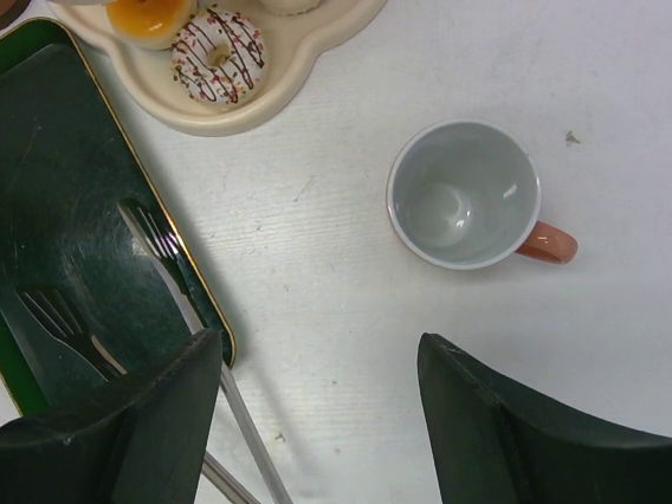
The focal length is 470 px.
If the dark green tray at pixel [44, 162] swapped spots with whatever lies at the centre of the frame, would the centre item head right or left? Left.
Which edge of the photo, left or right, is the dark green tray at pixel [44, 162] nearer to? Left.
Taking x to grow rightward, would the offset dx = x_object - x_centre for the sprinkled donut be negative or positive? Negative.
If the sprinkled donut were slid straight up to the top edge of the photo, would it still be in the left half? Yes.
